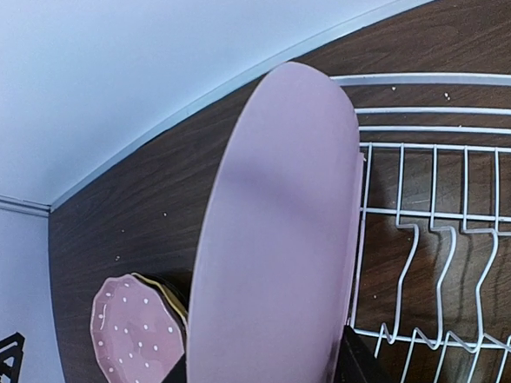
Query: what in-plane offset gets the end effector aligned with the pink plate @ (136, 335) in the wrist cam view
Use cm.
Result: left 18.2 cm, down 22.5 cm
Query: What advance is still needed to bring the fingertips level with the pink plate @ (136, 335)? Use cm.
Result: 15.4 cm
